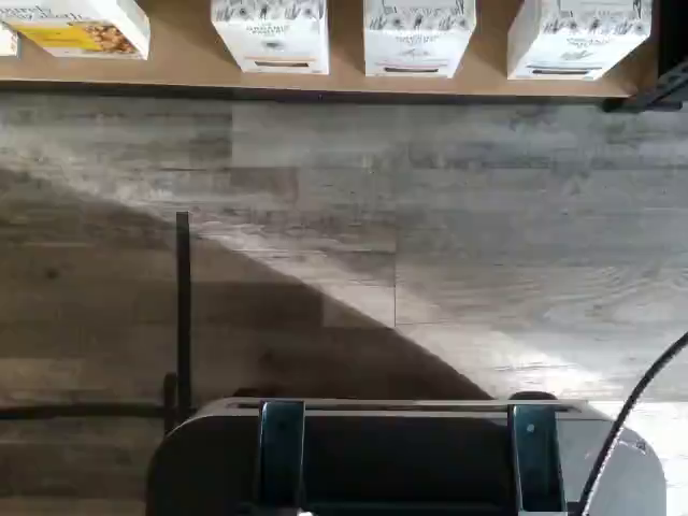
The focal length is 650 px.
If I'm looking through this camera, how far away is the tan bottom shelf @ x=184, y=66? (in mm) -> approximately 898 mm
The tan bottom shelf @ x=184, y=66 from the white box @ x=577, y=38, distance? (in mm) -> approximately 513 mm
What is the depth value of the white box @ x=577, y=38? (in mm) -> approximately 716 mm
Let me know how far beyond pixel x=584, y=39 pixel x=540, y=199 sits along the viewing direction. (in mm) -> approximately 234 mm
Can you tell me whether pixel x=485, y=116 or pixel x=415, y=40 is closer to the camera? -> pixel x=415, y=40
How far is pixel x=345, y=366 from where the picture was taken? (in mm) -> approximately 959 mm
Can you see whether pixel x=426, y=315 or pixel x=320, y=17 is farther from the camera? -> pixel x=426, y=315
